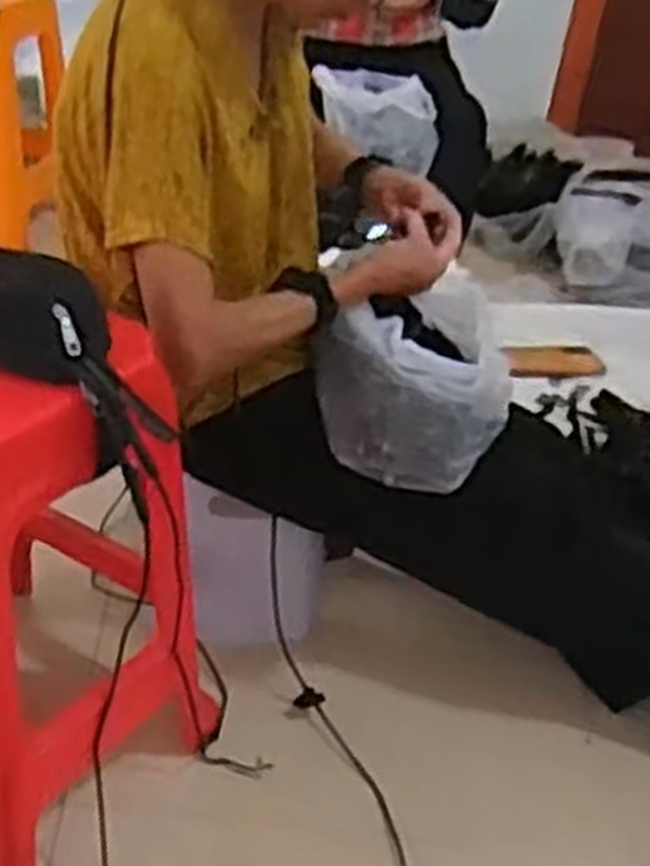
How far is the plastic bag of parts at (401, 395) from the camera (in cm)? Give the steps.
Opposite edges: (448, 271), (448, 495)
Actual size ≈ 23.7 cm
Apparent size = 495 - 271 = 224 px
Focal length ≈ 1110 px
Depth = focal length * actual size / apparent size = 1110 * 23.7 / 224 = 117.4 cm
